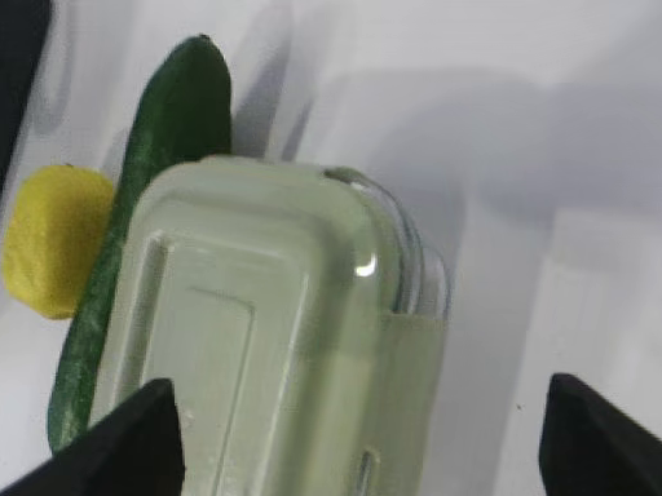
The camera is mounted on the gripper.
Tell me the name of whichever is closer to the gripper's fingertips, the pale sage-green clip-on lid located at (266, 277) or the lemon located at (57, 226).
pale sage-green clip-on lid
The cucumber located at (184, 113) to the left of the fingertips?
yes
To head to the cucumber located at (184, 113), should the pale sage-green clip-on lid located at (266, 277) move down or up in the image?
up
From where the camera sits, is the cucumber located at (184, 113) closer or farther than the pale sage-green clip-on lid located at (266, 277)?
farther
